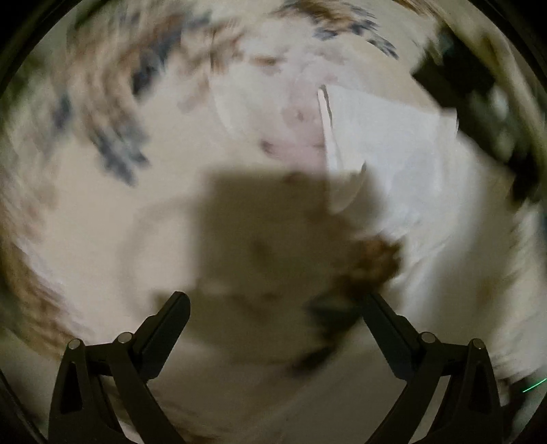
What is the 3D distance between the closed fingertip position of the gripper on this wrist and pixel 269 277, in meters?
0.006

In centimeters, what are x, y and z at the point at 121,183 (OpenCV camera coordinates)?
(-11.4, -3.5, 12.4)

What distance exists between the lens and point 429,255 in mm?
144

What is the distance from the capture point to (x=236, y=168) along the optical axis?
0.440ft

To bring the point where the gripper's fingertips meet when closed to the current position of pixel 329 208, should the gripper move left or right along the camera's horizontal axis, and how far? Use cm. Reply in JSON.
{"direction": "right", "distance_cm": 3.7}

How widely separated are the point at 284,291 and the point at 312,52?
21.2cm

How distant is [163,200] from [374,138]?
0.17m

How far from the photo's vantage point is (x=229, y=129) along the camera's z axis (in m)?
0.14

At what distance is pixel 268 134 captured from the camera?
0.448ft

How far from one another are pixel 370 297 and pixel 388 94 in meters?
0.19

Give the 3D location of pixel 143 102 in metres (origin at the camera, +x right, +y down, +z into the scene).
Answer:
(-0.114, -0.111, 0.131)

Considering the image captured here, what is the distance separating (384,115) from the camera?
0.486 feet

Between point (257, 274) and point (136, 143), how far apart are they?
0.14 m

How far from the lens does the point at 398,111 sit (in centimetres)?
15.1

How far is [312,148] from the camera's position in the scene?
0.453 feet

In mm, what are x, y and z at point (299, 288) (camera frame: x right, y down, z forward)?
(16, 37, 132)

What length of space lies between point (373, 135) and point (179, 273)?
176 mm

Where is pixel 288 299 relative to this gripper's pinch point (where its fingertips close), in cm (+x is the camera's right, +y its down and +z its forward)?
(0.9, 1.0, 0.1)

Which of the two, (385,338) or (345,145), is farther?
(345,145)

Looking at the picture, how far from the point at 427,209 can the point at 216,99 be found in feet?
0.64

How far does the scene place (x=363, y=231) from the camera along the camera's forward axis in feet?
0.45

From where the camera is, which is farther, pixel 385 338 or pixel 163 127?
pixel 163 127

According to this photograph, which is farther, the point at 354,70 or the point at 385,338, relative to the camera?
the point at 354,70

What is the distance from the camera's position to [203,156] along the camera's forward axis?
0.13 meters
